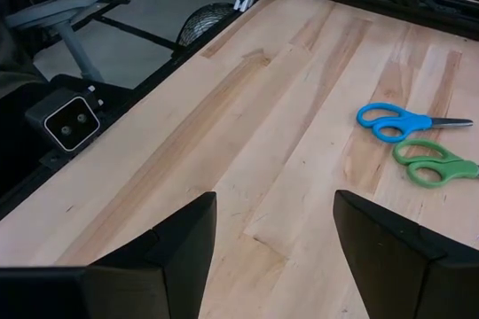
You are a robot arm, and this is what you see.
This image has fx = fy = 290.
**If the camera pans steadily, which direction, left or right, keeps the green scissors near [452, 167] in view the longest? Format: JSON**
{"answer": "right"}

**With the camera turning leftward, would whatever is at the centre of the current view leave the shot later or earlier than the blue scissors near [409, 122]? Format: JSON**
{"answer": "later"}

**Which sideways direction, left or right, would not bring the gripper nearer to the green scissors near [452, 167] as the camera sees it? Format: JSON**
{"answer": "left"}

